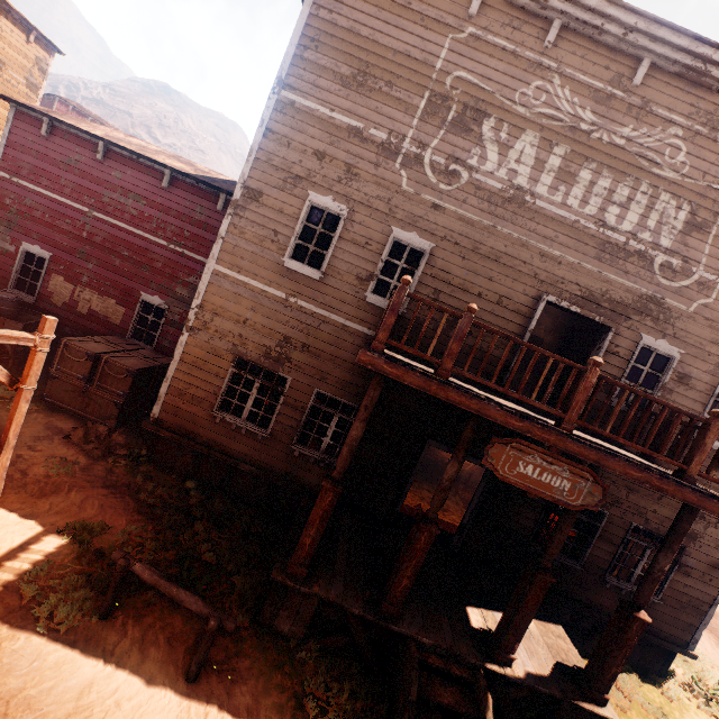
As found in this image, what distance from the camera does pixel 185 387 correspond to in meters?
8.43

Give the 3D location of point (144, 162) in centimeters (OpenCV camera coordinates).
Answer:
(-646, -592, 1079)

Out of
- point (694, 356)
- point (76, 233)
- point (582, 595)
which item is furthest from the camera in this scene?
point (76, 233)

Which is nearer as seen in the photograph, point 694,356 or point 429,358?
point 429,358

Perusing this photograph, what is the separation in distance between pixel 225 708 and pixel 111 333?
1054cm

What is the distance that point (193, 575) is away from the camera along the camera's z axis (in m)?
5.98

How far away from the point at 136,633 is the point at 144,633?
0.35ft

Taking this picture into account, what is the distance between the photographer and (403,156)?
780 cm

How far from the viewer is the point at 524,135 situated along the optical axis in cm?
769

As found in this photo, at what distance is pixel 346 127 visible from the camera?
7773mm

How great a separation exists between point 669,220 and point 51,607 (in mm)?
12842

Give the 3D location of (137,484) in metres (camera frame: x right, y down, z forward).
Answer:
(-4.84, 2.73, 7.84)

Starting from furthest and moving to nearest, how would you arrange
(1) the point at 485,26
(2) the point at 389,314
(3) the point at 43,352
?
1. (1) the point at 485,26
2. (3) the point at 43,352
3. (2) the point at 389,314

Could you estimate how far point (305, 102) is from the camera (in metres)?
7.75

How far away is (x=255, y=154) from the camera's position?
788cm

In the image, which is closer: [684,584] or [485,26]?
[485,26]

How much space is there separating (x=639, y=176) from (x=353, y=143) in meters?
6.18

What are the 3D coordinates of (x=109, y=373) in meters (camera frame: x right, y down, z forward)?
(-6.48, 0.36, 9.32)

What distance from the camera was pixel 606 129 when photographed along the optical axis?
7.62 metres

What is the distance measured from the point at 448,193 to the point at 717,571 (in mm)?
10753

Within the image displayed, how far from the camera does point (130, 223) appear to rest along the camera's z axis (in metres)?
11.0

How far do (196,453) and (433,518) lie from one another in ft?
19.5

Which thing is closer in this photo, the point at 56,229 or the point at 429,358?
the point at 429,358
